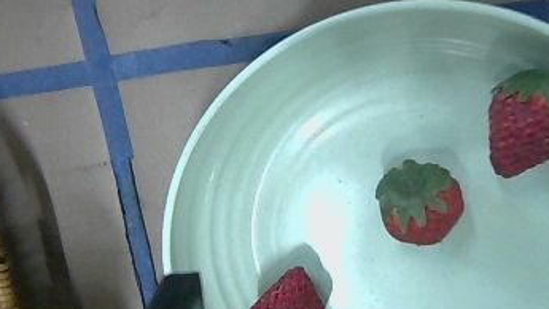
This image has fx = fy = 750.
Q: For alignment with the strawberry at pixel (532, 113), how should the TCP move sideways and vertically in the tool frame (centimetres)?
A: Correction is 4.7 cm right and 1.8 cm up.
Q: How far is it, along the gripper's heading, from the fingertips to the strawberry at pixel (532, 113) (centimetres)?
A: The strawberry at pixel (532, 113): 10.0 cm.
